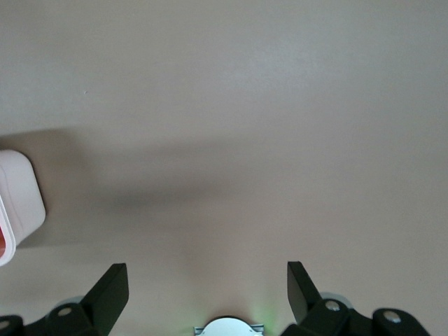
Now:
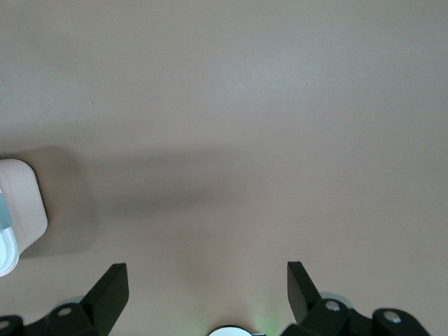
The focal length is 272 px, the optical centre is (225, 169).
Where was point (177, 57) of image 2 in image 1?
[172, 45]
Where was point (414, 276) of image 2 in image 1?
[415, 269]
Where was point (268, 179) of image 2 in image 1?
[266, 170]
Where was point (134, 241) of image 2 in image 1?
[131, 232]
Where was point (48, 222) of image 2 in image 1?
[46, 213]
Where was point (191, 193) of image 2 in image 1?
[188, 184]
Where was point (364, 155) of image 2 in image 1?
[365, 145]
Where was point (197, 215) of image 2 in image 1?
[195, 207]
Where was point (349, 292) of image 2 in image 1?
[348, 284]
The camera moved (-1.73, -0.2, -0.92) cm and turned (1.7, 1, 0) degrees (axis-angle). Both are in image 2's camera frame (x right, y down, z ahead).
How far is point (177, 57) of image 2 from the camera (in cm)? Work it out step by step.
Same point in image 1: (172, 45)
Lens distortion: small
With the camera's turn undone = (172, 45) rotated by (-1.7, -1, 0) degrees = (168, 54)
Disparity in x = 168 − 177 = -9 px, too small to triangulate
Estimated depth ≈ 56.4 cm
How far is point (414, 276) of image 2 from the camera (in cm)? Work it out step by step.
Same point in image 1: (415, 269)
Lens distortion: small
With the camera's turn undone = (415, 269) rotated by (-1.7, -1, 0) degrees = (410, 277)
Disparity in x = 410 − 414 = -4 px, too small to triangulate
Estimated depth ≈ 66.7 cm
